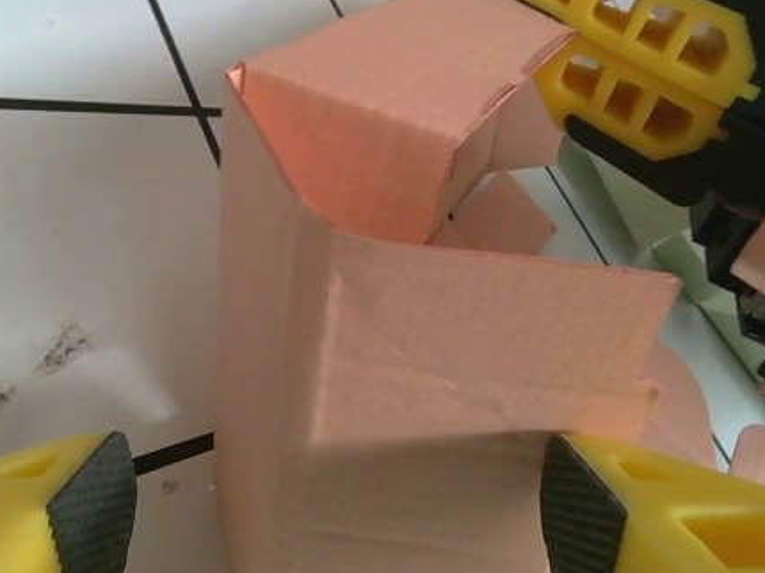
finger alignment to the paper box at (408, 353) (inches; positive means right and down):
(0.3, -0.8)
